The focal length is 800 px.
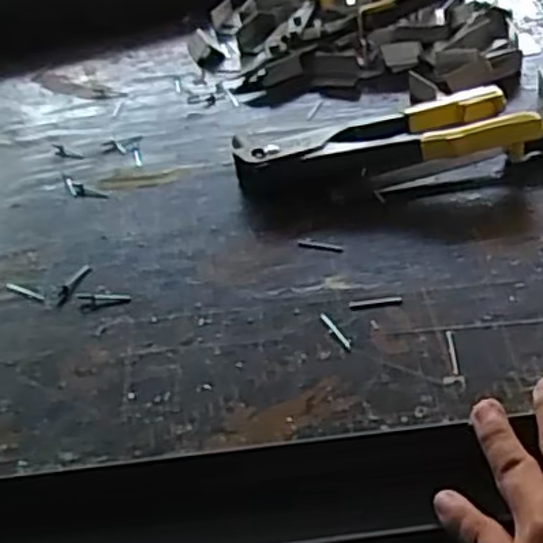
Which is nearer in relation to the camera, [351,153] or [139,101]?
[351,153]

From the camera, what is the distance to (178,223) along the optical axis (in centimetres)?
64.0

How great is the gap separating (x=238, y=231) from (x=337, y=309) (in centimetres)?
12.0

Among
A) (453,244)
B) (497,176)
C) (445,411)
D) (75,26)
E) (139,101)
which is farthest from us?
(75,26)

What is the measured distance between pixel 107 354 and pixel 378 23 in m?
0.47

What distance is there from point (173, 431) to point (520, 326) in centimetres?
22.5

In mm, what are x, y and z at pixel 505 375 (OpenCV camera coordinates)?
(142, 63, 479)

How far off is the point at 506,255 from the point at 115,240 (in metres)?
0.30

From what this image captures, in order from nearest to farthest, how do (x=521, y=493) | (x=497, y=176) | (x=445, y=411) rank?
(x=521, y=493), (x=445, y=411), (x=497, y=176)

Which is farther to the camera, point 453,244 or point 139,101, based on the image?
point 139,101

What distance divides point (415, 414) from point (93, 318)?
235mm

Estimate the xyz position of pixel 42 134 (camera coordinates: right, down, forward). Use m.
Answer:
(-0.210, -0.129, 0.772)

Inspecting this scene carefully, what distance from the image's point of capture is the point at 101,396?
0.52 metres

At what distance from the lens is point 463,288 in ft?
1.77

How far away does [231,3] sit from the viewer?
92.3 cm

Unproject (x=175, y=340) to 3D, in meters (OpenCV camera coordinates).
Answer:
(-0.062, 0.045, 0.545)

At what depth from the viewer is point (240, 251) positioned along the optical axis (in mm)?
605

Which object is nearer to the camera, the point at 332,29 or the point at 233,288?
the point at 233,288

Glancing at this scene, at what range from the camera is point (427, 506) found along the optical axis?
0.36m

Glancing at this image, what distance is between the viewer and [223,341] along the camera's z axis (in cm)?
53.8

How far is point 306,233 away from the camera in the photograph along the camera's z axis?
0.61 m

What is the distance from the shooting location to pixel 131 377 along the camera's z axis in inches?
20.71

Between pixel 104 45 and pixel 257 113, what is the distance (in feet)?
0.84
